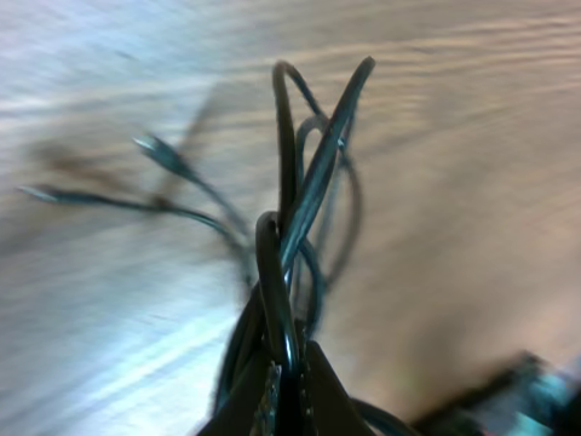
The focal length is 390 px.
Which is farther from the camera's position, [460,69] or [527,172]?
[527,172]

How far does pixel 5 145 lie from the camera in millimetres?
214

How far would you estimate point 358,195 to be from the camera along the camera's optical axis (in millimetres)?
314

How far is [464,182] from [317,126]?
0.16 metres

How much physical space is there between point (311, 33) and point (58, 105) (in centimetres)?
16.4

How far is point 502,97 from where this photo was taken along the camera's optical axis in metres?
0.35

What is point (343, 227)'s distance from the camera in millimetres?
315

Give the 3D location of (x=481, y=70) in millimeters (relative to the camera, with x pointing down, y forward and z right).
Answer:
(-127, 336, 164)

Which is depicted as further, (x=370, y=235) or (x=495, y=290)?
(x=495, y=290)

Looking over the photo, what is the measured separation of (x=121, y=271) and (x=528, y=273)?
1.344 feet

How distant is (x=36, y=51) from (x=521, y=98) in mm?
383

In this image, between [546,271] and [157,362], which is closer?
[157,362]

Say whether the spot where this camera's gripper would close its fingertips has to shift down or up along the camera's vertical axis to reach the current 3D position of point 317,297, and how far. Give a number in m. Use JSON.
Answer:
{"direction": "down", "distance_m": 0.030}

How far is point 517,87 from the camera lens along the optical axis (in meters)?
0.36

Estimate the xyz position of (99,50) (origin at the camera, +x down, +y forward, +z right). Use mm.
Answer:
(-94, 221, -107)

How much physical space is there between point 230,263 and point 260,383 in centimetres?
21.7

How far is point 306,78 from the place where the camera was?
10.79 inches

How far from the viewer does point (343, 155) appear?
0.30 m

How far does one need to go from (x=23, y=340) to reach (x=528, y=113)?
44.7cm

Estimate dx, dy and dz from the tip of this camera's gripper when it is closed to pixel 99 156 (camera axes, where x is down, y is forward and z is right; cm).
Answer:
(-7.0, 13.9, -11.3)

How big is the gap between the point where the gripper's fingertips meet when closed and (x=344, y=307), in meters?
0.25

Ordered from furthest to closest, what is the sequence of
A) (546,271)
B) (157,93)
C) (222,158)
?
(546,271) > (222,158) > (157,93)

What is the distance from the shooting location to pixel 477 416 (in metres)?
0.41

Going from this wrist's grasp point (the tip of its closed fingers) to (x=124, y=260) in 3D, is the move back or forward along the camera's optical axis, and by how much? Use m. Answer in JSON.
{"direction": "forward", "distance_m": 0.158}

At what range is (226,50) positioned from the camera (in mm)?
249

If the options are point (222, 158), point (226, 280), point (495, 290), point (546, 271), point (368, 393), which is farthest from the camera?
point (546, 271)

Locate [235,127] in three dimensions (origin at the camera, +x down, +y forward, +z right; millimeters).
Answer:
(-60, 262, -37)
